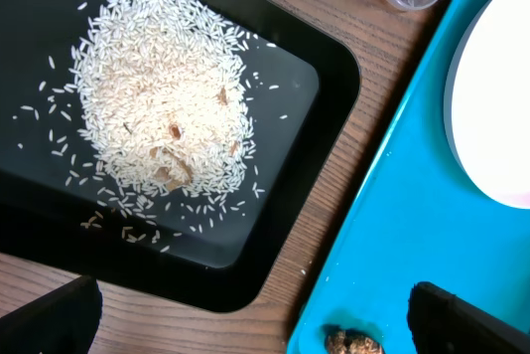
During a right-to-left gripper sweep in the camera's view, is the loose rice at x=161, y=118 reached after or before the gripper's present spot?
after
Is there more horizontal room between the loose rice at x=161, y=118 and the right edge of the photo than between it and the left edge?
yes
